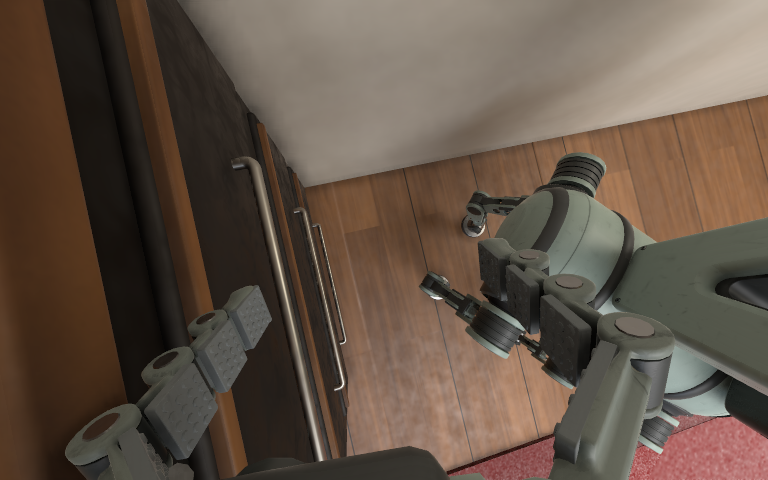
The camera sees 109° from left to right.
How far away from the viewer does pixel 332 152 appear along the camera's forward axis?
0.75 m

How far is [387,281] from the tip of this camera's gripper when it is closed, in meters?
0.90

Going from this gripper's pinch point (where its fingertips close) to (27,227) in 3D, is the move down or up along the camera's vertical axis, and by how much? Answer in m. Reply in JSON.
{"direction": "up", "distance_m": 0.026}

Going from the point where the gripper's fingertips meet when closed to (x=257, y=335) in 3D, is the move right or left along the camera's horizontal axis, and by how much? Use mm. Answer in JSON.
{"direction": "left", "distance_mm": 55}

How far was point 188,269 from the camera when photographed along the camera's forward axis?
160 mm

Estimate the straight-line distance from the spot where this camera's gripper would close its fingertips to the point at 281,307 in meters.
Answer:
0.15

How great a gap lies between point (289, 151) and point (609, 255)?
68.8 cm

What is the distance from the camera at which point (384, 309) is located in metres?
1.03

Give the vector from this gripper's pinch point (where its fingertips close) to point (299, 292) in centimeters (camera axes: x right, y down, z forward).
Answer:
(-13.0, 6.3, 29.8)

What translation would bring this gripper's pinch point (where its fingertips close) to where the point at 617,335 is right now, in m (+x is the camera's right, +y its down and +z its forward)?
(0.066, 0.002, -0.078)

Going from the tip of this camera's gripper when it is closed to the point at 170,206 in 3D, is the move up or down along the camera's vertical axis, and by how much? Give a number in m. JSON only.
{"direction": "up", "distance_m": 0.042}

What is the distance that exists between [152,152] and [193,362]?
131 millimetres

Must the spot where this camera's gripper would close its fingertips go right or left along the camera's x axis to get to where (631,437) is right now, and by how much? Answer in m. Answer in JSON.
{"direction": "right", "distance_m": 0.056}

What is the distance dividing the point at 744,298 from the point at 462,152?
2.724 ft

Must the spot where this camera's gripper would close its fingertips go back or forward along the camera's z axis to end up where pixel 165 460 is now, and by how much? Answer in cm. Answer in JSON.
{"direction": "back", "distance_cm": 6.5}

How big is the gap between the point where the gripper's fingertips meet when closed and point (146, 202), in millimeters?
134

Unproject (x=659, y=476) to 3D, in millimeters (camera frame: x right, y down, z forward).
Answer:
(1110, 953, 1111)

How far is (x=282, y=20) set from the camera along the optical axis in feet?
1.04

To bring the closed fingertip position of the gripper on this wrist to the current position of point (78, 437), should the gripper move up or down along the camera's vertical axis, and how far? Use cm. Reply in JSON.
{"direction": "down", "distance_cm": 3.0}

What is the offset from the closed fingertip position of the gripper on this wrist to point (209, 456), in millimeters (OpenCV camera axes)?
(-91, 99, 6)
